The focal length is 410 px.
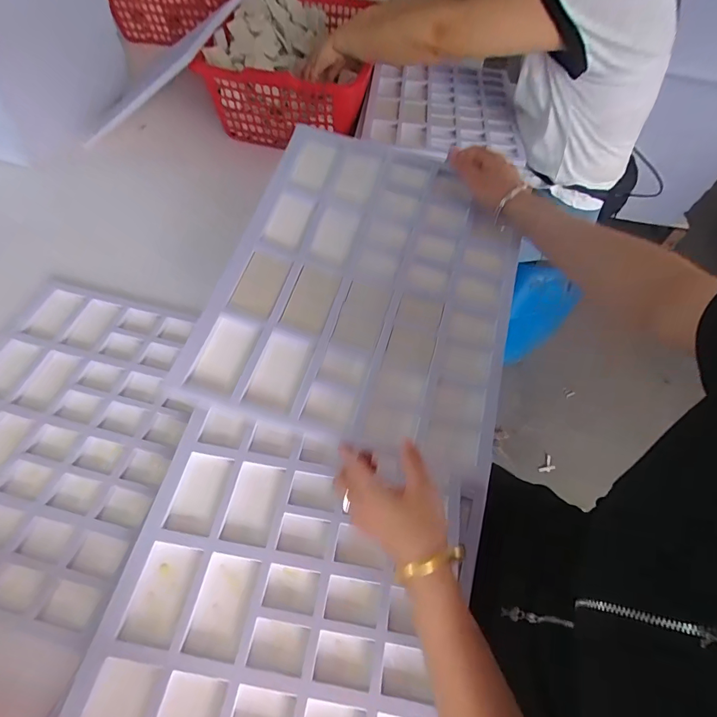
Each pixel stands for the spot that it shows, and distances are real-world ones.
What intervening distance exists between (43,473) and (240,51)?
88.9cm

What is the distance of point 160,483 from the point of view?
49.1cm

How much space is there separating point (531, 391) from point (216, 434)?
1110mm

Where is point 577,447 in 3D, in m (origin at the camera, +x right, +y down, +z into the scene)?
(0.701, 0.285, 1.304)

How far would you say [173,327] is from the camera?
2.070ft

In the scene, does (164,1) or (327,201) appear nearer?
(327,201)

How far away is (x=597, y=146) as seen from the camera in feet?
2.481

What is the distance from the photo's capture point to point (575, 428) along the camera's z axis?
1.315 metres

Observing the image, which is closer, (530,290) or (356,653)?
(356,653)

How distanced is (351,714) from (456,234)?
544 millimetres

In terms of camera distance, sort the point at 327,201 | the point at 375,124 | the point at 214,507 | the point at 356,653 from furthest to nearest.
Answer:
the point at 375,124 → the point at 327,201 → the point at 214,507 → the point at 356,653

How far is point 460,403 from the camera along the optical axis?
1.481 ft

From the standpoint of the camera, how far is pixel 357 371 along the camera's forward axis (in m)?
0.464

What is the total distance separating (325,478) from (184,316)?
1.134 ft

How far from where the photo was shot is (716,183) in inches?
61.30

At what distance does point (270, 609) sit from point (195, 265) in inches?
44.30

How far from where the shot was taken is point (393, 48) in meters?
0.778

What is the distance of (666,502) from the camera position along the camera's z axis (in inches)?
20.64

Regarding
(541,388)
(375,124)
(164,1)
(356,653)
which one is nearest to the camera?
(356,653)

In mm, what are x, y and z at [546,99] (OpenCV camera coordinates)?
(332, -458, 717)

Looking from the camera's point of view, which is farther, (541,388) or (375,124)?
(541,388)

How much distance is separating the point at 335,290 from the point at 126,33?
1.166 meters

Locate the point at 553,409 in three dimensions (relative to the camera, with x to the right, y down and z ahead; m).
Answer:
(0.639, 0.166, 1.330)
